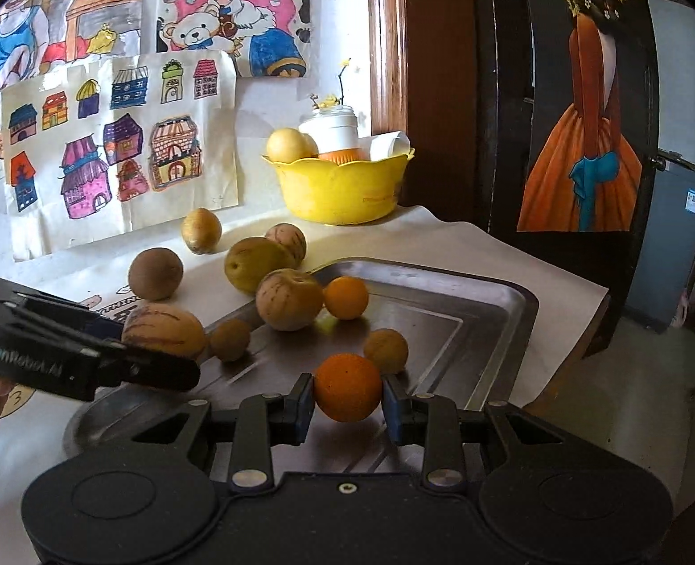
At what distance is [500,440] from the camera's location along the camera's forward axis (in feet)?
0.21

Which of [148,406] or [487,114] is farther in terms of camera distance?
[487,114]

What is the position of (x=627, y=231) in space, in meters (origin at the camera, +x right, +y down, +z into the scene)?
(0.942, -0.189, 0.823)

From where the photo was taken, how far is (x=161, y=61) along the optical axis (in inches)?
13.14

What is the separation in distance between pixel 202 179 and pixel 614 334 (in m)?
1.62

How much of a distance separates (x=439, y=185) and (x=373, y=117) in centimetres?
17.2

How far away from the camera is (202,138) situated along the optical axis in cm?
42.4

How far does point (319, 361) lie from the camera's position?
0.679ft

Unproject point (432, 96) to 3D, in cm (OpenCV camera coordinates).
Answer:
(14.3, -31.7, 49.2)

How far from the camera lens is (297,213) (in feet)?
1.52

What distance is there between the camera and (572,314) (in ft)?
0.83

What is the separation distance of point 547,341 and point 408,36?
0.48 meters

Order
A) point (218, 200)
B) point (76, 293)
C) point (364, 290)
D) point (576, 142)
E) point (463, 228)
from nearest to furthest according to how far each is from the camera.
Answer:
point (364, 290) → point (76, 293) → point (463, 228) → point (218, 200) → point (576, 142)

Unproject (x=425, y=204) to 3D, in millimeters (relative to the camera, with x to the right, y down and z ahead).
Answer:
(140, -141, 576)

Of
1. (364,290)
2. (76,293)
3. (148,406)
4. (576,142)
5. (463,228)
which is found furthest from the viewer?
(576,142)

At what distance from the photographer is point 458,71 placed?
0.50 metres

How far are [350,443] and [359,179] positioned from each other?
0.32 m

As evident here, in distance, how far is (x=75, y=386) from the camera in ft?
0.28

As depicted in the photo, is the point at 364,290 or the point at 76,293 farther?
the point at 76,293

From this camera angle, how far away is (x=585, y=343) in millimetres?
225

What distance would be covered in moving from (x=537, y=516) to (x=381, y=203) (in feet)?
1.37

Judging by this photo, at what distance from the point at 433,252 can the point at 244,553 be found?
363 mm

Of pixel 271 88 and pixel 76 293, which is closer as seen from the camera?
pixel 76 293
